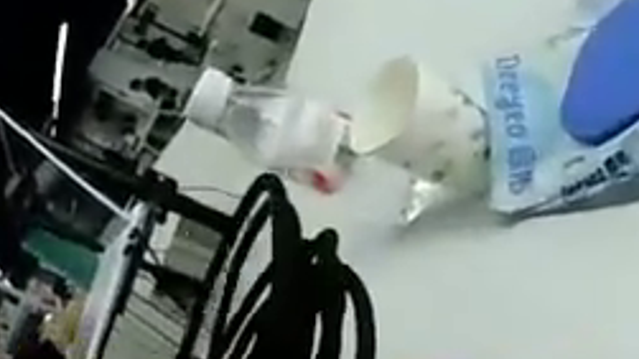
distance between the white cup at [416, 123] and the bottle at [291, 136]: 9 cm
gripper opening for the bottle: 5 cm
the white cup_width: 5 cm
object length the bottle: 11 cm
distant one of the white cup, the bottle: the bottle
